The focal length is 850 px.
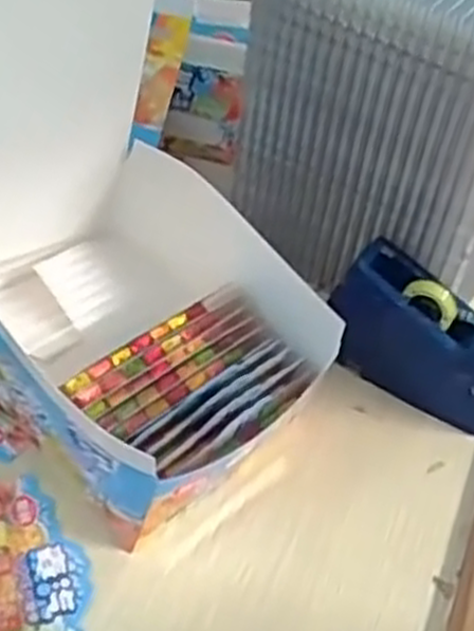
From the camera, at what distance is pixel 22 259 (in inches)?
22.83

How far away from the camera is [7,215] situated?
560 mm

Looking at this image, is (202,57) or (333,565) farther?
(202,57)

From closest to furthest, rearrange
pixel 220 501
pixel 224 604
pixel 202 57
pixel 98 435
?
1. pixel 98 435
2. pixel 224 604
3. pixel 220 501
4. pixel 202 57

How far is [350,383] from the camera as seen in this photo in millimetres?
616

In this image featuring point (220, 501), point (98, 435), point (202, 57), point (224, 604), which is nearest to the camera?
point (98, 435)

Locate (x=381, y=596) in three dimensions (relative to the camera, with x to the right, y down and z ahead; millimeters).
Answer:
(84, 163, 511)

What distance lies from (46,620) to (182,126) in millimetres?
462

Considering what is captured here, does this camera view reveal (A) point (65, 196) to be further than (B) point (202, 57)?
No

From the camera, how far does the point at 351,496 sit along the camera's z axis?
559mm

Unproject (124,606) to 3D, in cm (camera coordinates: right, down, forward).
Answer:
(-6.3, 16.2, 48.5)

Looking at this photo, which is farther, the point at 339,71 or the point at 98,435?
the point at 339,71

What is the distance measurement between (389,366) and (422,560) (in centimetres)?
13.4

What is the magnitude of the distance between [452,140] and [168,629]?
33.3cm

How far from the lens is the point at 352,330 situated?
59.8 cm

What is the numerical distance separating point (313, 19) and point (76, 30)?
0.160m

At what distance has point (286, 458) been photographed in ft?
1.869

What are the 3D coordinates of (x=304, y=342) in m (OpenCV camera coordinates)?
(0.042, 0.017, 0.538)

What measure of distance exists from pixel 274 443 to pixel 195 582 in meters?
0.111

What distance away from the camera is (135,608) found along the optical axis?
19.11 inches

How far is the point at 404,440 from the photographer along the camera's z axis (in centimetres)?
59.2

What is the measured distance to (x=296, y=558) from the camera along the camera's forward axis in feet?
1.709
